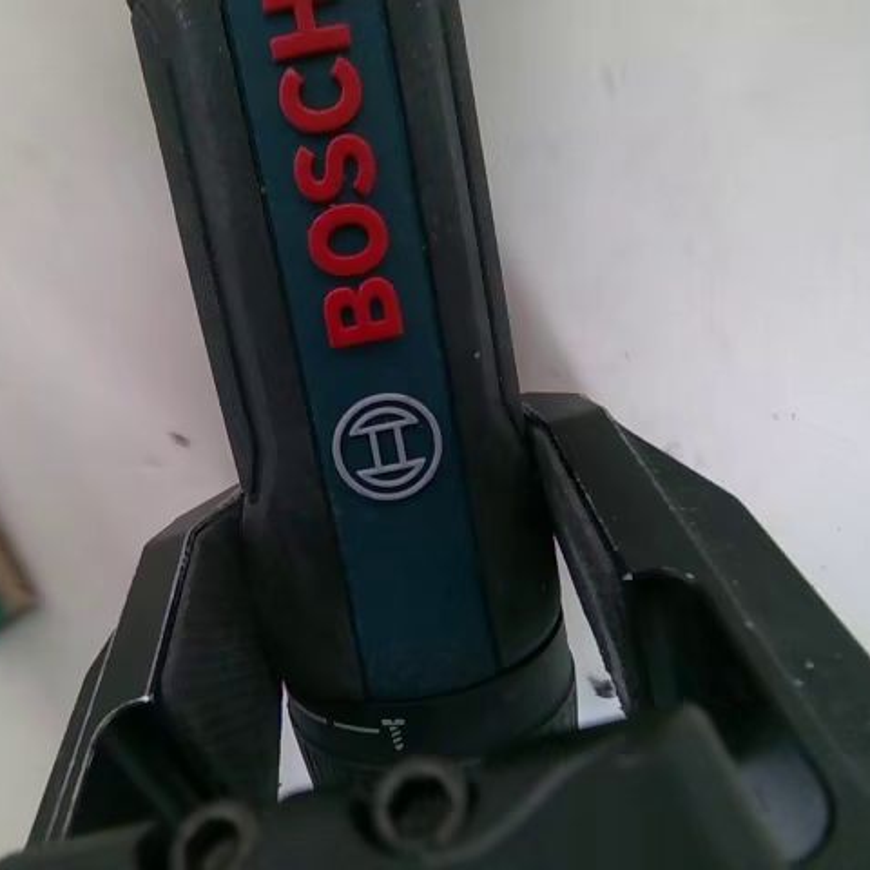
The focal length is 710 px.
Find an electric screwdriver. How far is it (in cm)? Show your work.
Location: (363, 363)
Edge pixels: (220, 393), (510, 335)
Size in the image = √((510 - 220)² + (393 - 335)²) = 296 px
Actual size ≈ 3.2 cm
Depth = focal length · actual size / size in the image = 710 · 3.2 / 296 = 7.7 cm
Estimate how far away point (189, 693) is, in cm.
6.6
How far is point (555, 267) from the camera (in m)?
0.103
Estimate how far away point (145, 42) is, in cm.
7.2
